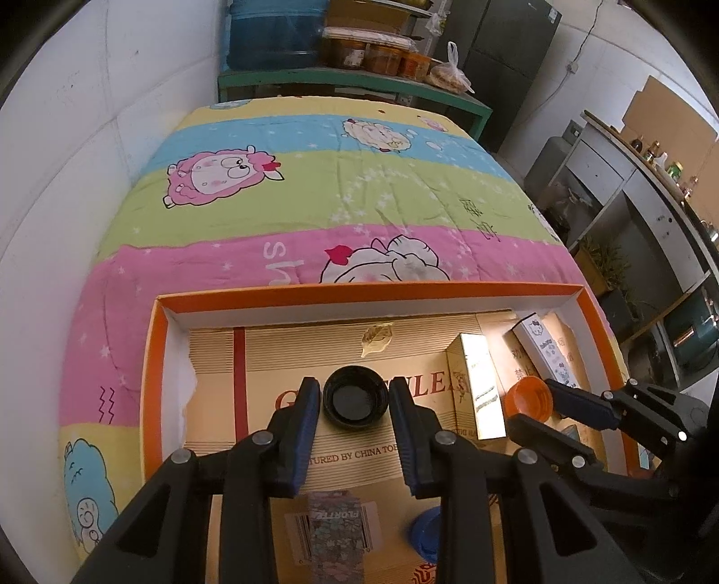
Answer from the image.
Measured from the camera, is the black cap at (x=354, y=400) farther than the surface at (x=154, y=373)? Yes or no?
yes
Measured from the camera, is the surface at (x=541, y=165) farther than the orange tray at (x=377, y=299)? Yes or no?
yes
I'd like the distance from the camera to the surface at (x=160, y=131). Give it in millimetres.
About 238 mm from the camera.
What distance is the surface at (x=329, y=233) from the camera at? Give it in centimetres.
Around 18.9 cm.
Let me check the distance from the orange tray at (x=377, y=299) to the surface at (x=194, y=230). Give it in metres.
Estimated: 0.144 m.
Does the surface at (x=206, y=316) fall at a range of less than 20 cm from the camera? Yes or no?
yes
